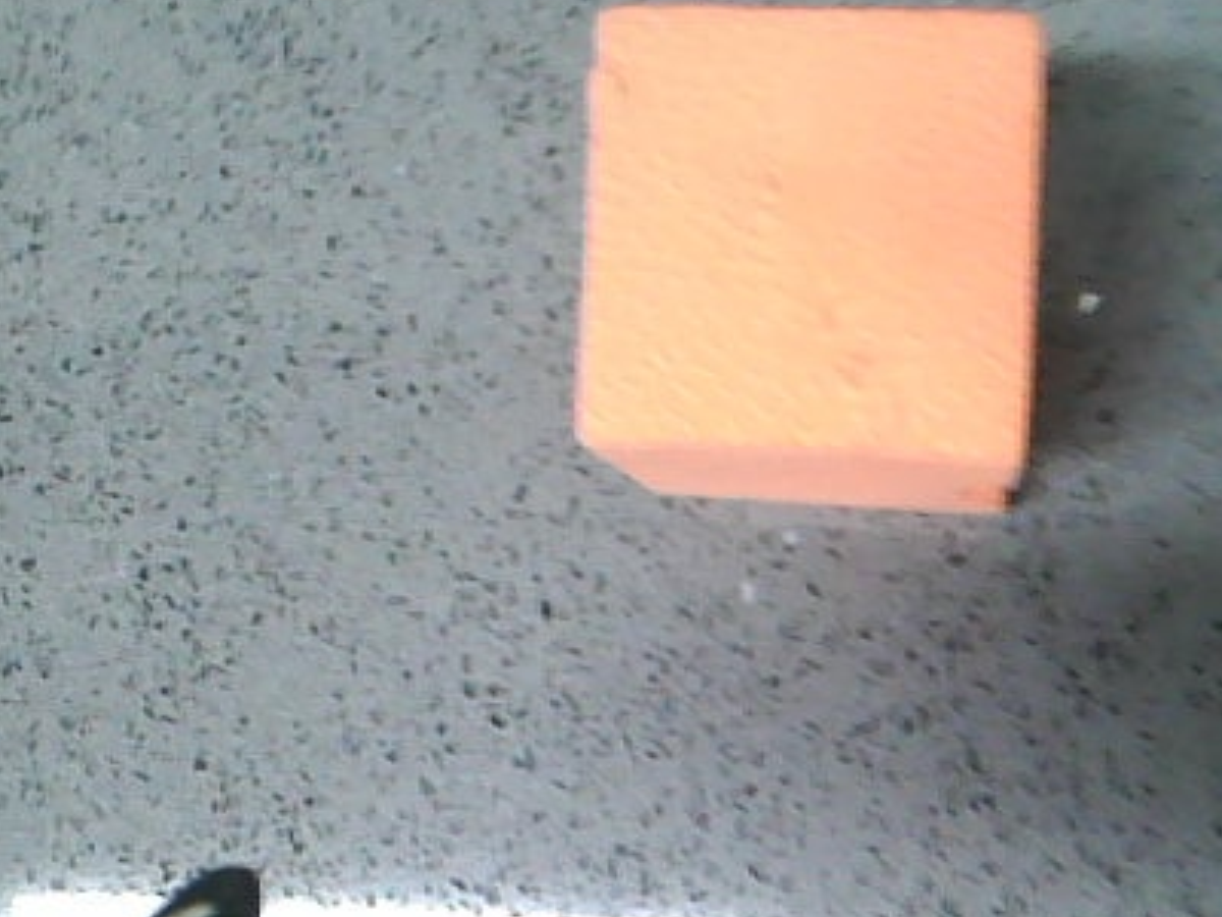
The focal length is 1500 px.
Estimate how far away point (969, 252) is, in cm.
19.6
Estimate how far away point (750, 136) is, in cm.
20.0
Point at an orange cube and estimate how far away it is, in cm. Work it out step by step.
Pixel: (814, 178)
Edges: (587, 244), (1032, 263)
Size in the image = √((1032 − 587)² + (263 − 244)²) = 445 px
Physical size ≈ 5.9 cm
Depth = focal length × physical size ÷ size in the image = 1500 × 5.9 ÷ 445 = 19.9 cm
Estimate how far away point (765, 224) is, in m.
0.199
